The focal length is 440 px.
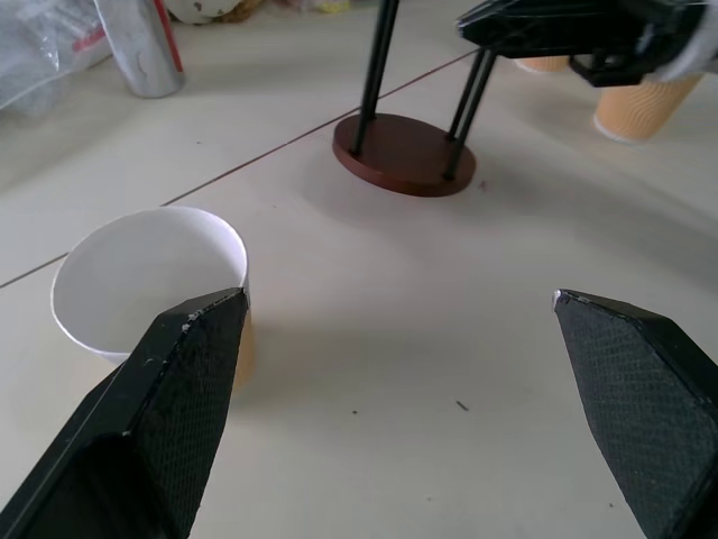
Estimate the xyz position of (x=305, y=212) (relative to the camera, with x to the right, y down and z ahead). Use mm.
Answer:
(-36, -39, 302)

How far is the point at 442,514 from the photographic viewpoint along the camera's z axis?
196mm

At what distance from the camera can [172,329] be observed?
72mm

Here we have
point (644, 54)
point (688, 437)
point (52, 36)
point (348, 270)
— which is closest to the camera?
point (688, 437)

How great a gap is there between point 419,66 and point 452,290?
0.259m

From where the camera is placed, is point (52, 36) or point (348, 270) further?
point (52, 36)

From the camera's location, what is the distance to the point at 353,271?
0.275 meters

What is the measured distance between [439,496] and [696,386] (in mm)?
165

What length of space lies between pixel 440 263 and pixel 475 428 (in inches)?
4.09

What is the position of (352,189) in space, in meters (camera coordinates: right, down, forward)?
(-0.004, -0.058, 0.318)

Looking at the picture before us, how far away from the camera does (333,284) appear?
26.8 centimetres

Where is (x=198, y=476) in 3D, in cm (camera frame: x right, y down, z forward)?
(-2.6, 3.4, 7.3)

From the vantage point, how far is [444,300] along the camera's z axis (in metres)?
0.264

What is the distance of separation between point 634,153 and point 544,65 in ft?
0.418

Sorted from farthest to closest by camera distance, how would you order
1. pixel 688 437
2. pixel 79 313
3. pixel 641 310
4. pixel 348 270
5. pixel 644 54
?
pixel 348 270
pixel 644 54
pixel 79 313
pixel 641 310
pixel 688 437

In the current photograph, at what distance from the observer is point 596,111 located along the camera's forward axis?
0.396 metres

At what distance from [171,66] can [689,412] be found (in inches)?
15.96

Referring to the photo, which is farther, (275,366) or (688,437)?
(275,366)

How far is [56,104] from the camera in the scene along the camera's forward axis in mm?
356

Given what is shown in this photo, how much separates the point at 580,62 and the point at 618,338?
207 mm

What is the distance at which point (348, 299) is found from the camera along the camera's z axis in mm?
262

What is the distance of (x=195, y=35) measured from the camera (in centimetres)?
43.4

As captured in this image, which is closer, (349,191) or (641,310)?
(641,310)
